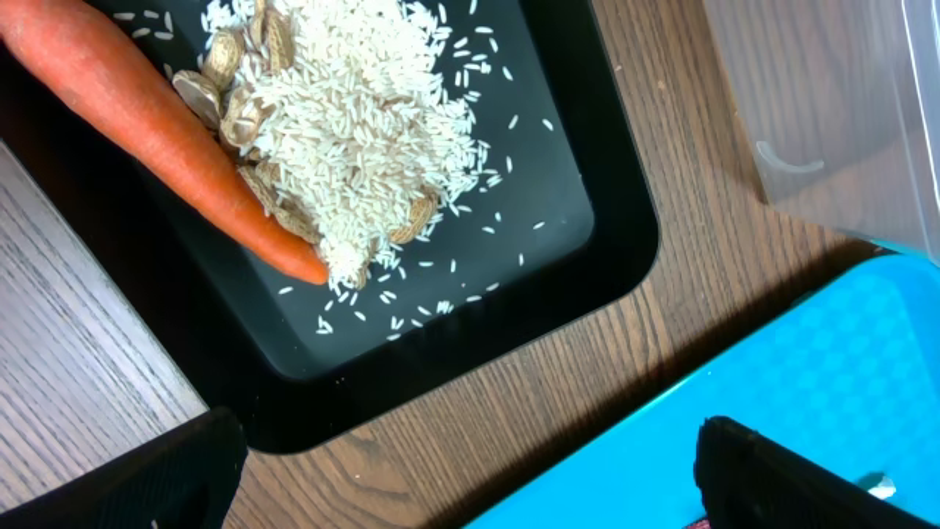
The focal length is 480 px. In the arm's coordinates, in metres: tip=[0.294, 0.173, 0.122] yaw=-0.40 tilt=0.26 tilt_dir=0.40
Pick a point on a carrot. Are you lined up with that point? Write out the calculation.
Carrot: at (147, 132)
Spot straight below the gripper: (420, 265)
Error right in the picture ≈ -0.093 m
Error up in the picture ≈ 0.057 m
Picture right, in the arm's axes = (cos(yaw), sin(yaw)) = (cos(-0.40), sin(-0.40)) = (0.921, -0.389)
Picture up, in the arm's axes = (-sin(yaw), cos(yaw)) = (0.389, 0.921)
Move = error right × picture right + error up × picture up = -0.093 × (0.921, -0.389) + 0.057 × (0.389, 0.921) = (-0.063, 0.089) m
New position = tip + move = (0.294, 0.173) + (-0.063, 0.089) = (0.231, 0.262) m
Distance to move = √((-0.063)² + 0.089²) = 0.109 m
Lined up (within 0.02 m)? 0.109 ≥ 0.02, so no
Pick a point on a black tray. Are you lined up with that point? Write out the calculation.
Black tray: at (589, 265)
Spot straight below the gripper: (420, 265)
Error right in the picture ≈ 0.077 m
Error up in the picture ≈ -0.001 m
Picture right, in the arm's axes = (cos(yaw), sin(yaw)) = (cos(-0.40), sin(-0.40)) = (0.921, -0.389)
Picture up, in the arm's axes = (-sin(yaw), cos(yaw)) = (0.389, 0.921)
Move = error right × picture right + error up × picture up = 0.077 × (0.921, -0.389) + (-0.001) × (0.389, 0.921) = (0.071, -0.031) m
New position = tip + move = (0.294, 0.173) + (0.071, -0.031) = (0.365, 0.142) m
Distance to move = √(0.071² + (-0.031)²) = 0.077 m
Lined up (within 0.02 m)? 0.077 ≥ 0.02, so no
